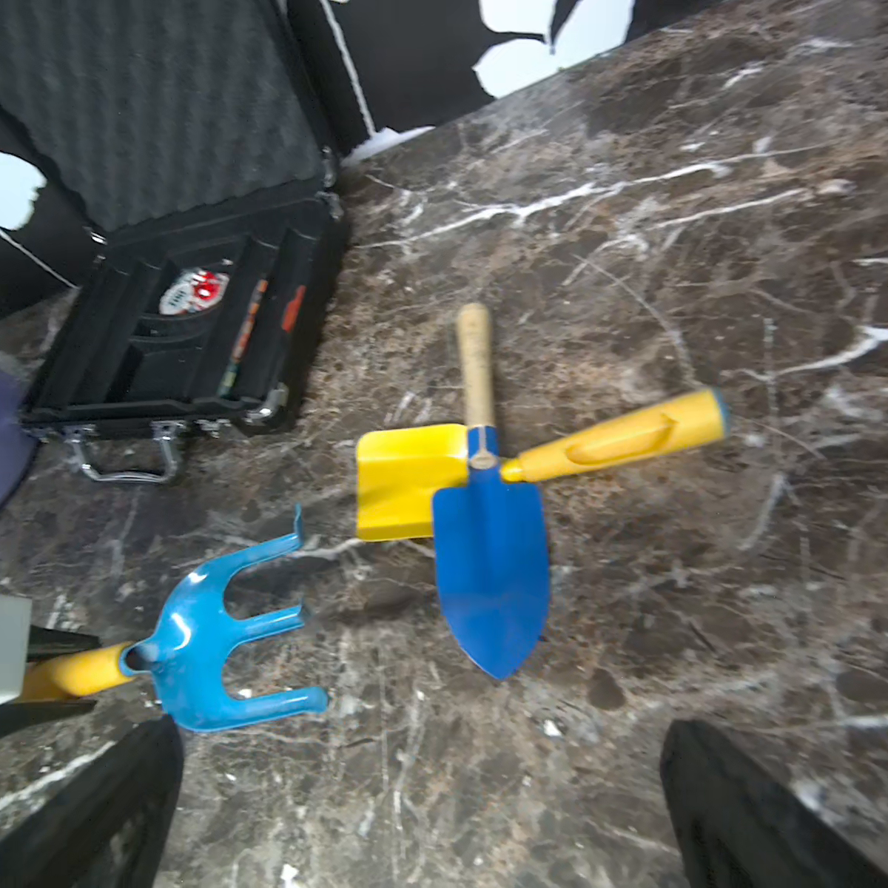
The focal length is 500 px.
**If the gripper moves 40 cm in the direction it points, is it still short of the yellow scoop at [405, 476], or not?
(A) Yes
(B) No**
(B) No

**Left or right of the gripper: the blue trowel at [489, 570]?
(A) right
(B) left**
(A) right

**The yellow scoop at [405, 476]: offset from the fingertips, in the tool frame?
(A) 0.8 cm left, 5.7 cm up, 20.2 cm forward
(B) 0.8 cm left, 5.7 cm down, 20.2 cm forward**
(B) 0.8 cm left, 5.7 cm down, 20.2 cm forward

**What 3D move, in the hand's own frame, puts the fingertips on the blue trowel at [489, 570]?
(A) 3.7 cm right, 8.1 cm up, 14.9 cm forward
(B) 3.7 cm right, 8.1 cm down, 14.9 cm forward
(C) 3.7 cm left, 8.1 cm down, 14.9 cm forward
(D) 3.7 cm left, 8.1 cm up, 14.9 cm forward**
(B) 3.7 cm right, 8.1 cm down, 14.9 cm forward

